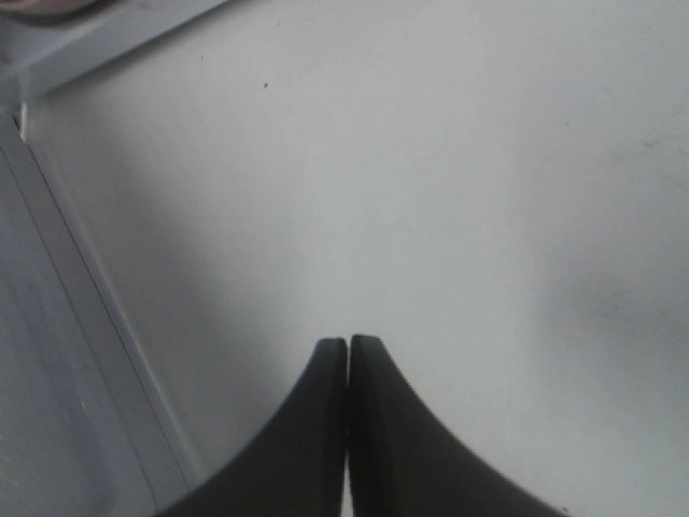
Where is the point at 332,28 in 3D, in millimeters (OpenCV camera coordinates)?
(-6, -104, 270)

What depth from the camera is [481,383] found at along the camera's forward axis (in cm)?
21.8

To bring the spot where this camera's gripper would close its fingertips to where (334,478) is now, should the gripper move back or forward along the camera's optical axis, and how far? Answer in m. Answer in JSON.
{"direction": "back", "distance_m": 0.049}

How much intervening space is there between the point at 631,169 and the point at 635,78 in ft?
0.109

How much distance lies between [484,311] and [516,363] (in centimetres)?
2.3

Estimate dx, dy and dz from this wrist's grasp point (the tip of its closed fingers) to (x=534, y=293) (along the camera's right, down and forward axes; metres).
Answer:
(0.073, -0.010, 0.089)

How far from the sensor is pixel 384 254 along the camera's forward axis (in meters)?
0.245

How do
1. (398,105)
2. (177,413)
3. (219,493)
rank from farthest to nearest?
(177,413), (398,105), (219,493)

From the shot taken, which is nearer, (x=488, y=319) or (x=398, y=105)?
(x=488, y=319)

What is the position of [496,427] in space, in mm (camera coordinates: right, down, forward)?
(60, 74, 213)

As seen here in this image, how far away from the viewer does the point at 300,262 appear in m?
0.271

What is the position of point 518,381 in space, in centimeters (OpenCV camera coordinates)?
(6.8, 5.6, 21.0)

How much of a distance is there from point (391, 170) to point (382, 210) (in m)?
0.019

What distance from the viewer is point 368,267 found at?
249 millimetres

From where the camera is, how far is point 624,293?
0.193 metres

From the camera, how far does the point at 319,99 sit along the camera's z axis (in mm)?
272

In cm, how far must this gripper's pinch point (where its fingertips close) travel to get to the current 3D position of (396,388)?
2.9

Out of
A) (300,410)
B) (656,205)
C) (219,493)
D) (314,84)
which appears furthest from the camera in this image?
(314,84)

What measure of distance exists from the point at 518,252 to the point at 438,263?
0.034 meters

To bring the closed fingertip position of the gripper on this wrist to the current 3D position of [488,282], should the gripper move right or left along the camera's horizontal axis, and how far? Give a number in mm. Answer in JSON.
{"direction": "right", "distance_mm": 58}

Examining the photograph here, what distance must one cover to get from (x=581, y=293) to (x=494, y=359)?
0.138ft

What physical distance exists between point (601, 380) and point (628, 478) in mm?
33

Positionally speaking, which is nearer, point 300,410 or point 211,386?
point 300,410

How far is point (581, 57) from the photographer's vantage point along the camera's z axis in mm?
206

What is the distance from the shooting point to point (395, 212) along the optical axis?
244mm

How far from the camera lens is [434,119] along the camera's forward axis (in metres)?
0.237
